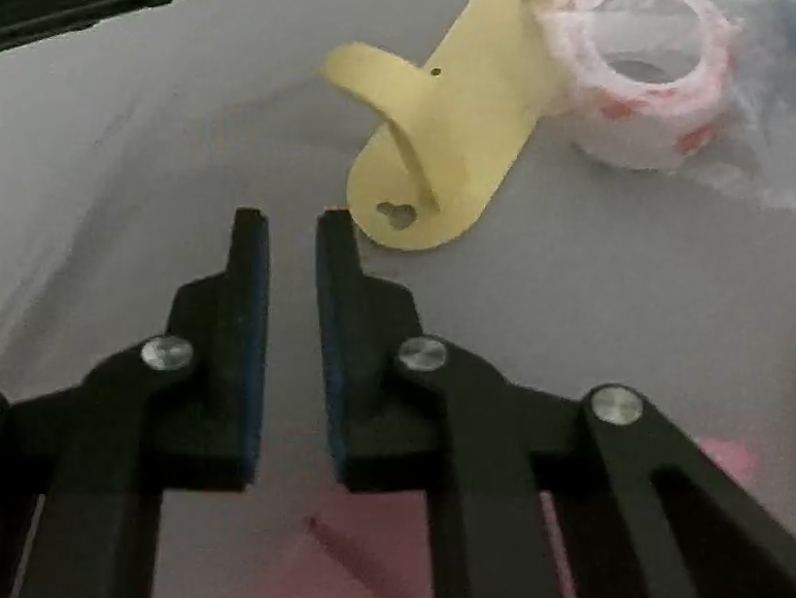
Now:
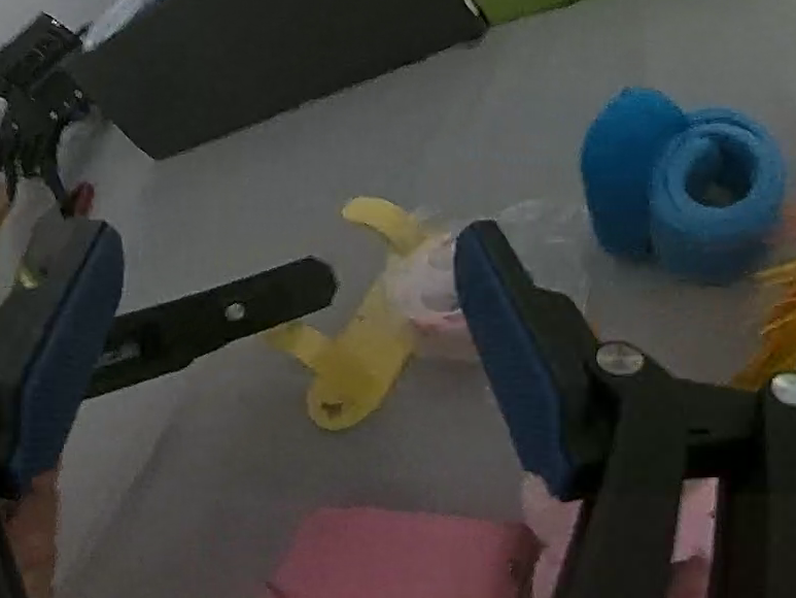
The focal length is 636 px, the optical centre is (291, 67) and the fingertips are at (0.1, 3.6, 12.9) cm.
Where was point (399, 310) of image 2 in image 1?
[561, 67]
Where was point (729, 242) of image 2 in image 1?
out of view
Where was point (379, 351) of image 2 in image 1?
[480, 129]
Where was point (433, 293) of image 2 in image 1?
[626, 51]
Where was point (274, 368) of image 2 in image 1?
[280, 132]
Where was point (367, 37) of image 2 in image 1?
out of view
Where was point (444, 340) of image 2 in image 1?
[637, 130]
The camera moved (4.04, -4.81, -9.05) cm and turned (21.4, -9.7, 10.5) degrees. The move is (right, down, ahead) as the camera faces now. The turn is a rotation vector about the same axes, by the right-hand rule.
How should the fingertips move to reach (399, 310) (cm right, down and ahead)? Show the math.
Same point in image 1: (561, 67)
Lens distortion: large, but it mostly cancels out here
Corrected for the turn = (561, 67) rotated by (-21.4, 9.7, -10.5) degrees = (740, 257)
Shift in x = 740 - 399 = 341 px
Pixels from centre = 740 - 291 = 449 px
Depth = (focal length * move right - pixels from centre * move ahead) / shift = (636 * 4.04 - 449 * (-9.05)) / 341 = (2569.44 - (-4063.45)) / 341 = 6632.89 / 341 = 19.5 cm
Right of the camera: about 3.5 cm
Down from the camera: about 7.9 cm
From the fingertips = (right, down, depth) - fingertips = (3.5, 7.9, 19.5) - (0.1, 3.6, 12.9) = (3.4, 4.3, 6.6) cm
Between the fingers? no
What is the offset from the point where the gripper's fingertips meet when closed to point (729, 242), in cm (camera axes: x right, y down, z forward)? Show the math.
Same point in image 1: out of view, so can't triangulate
Estimated depth: about 13.2 cm
Right of the camera: about 11.4 cm
Down from the camera: about 4.6 cm
From the fingertips = (right, down, depth) - fingertips = (11.4, 4.6, 13.2) - (0.1, 3.6, 12.9) = (11.3, 1.0, 0.3) cm
Between the fingers? no
